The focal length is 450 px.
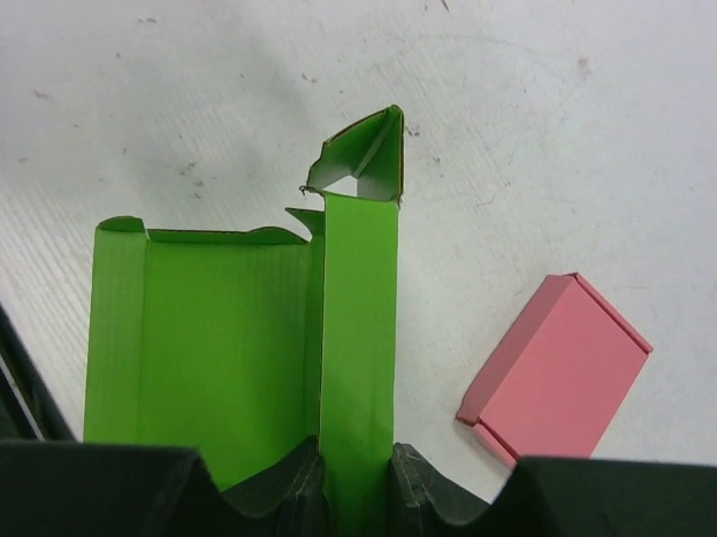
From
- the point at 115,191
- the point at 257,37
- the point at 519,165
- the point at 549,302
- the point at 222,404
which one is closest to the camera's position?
the point at 222,404

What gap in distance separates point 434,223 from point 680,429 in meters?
0.253

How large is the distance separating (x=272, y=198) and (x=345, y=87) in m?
0.087

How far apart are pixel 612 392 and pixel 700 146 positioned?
235 millimetres

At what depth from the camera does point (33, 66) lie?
23.5cm

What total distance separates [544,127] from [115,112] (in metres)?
0.284

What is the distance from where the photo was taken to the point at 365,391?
0.375 feet

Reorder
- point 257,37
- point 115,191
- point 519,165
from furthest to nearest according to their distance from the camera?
point 519,165 → point 257,37 → point 115,191

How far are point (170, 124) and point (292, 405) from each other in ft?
0.580

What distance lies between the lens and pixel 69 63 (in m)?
0.240

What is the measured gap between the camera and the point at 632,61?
363mm

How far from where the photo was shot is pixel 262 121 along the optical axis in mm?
269

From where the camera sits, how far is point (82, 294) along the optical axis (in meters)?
0.233

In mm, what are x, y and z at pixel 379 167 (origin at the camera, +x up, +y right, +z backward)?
(33, 7, -148)

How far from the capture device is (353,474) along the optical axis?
10.9 cm

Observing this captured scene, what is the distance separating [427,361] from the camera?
0.943ft

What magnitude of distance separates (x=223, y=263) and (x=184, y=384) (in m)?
0.048

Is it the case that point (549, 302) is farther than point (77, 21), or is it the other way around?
point (549, 302)

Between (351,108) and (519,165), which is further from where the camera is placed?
(519,165)

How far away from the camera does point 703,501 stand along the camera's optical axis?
0.034 m

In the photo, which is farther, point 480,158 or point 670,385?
point 670,385

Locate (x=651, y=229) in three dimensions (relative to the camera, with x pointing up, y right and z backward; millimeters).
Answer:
(31, 230, -353)

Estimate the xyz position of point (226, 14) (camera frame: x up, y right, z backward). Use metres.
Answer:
(0.153, -0.079, -0.268)
